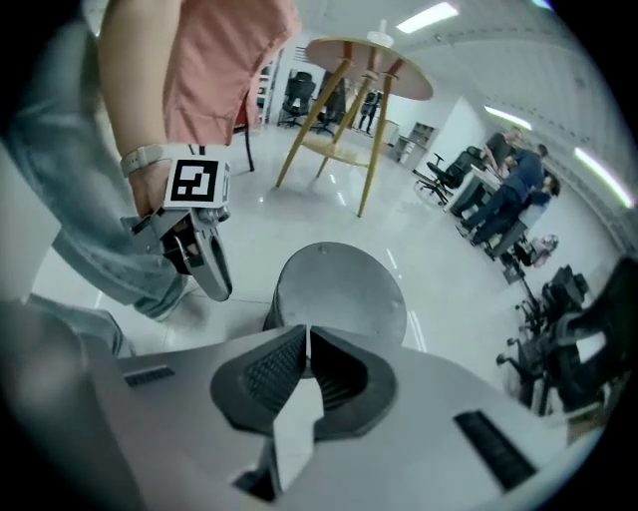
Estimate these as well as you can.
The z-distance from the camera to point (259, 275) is 45.6 centimeters.
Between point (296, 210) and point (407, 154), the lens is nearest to point (296, 210).
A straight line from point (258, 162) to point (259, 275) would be 99.6 centimeters long.
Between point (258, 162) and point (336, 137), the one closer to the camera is point (336, 137).
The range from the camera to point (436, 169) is 164.6 centimeters.
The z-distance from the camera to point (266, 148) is 130.4 centimeters.
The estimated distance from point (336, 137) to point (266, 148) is 87.3 centimeters.
